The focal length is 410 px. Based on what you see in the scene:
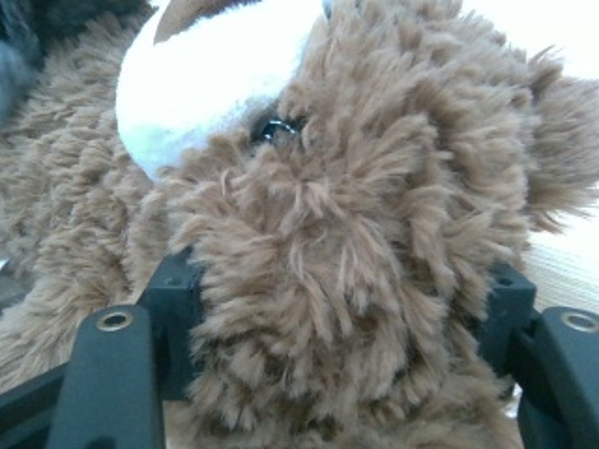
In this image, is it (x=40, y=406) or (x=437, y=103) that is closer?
(x=40, y=406)

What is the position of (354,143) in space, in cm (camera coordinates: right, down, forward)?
(1.1, -1.6, 8.0)

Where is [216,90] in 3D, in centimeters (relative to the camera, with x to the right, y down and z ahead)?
(-1.8, -2.8, 8.6)

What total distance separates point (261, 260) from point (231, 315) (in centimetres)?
1.1

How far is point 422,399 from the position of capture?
7.5cm

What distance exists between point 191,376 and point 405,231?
49 mm

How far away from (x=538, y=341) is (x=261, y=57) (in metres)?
0.075

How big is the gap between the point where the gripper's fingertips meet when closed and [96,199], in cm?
6.7

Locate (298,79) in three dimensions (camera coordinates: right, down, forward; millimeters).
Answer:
(0, -30, 84)

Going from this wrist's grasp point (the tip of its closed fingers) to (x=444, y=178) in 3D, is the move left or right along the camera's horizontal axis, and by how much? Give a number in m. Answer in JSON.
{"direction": "right", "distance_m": 0.023}

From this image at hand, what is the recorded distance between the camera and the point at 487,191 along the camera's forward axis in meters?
0.080

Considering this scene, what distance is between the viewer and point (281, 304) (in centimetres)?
7.4

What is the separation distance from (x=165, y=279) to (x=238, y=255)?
0.046 ft

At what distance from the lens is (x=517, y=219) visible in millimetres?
81

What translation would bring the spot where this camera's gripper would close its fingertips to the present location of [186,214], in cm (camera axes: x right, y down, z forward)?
(-2.9, -0.9, -2.9)

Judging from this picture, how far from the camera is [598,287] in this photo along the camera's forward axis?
142 millimetres

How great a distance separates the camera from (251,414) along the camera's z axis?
0.075 m

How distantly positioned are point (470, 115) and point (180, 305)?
0.067 meters

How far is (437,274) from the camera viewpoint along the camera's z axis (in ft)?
0.247

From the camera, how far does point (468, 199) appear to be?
8.0 centimetres

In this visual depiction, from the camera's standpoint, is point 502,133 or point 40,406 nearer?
point 40,406

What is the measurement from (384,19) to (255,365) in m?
0.075

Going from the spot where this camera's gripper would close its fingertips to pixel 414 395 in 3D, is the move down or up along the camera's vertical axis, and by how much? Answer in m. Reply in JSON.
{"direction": "down", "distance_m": 0.025}

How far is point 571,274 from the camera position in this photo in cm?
14.7

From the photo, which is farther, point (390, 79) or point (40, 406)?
point (390, 79)
